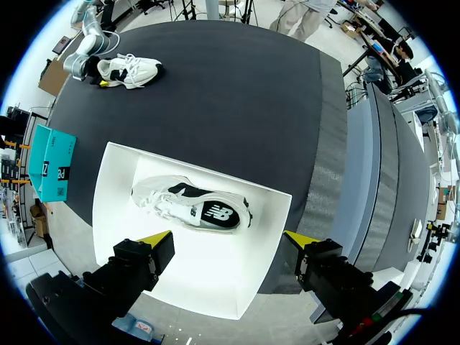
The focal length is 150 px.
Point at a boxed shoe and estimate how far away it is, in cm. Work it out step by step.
Position in the image: (190, 204)
Endpoints: (185, 223), (197, 186)
Apparent span = √((197 - 185)² + (223 - 186)²) = 39 px
Physical span ≈ 8.1 cm
Distance from the camera = focal length × physical span / apparent span = 150 × 8.1 / 39 = 31.2 cm
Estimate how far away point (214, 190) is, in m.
0.376
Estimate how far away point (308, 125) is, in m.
0.389
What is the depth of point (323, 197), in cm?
38.1
